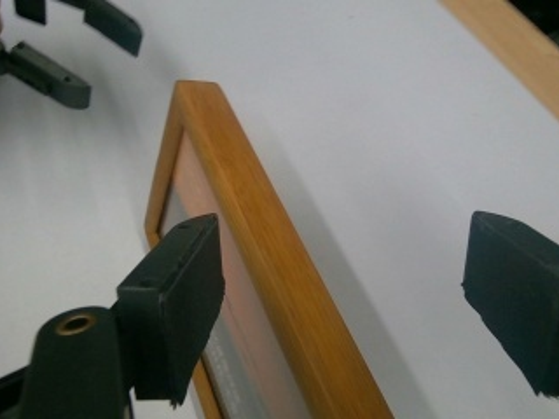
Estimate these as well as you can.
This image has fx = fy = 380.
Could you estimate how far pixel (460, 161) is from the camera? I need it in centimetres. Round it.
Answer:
29 cm
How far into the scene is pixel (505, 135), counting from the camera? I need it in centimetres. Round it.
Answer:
30 cm
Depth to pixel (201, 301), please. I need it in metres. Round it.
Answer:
0.08 m
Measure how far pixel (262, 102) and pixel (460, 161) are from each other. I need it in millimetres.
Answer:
168 mm
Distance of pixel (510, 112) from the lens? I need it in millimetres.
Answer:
316 mm
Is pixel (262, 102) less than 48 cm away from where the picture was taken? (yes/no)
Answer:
yes
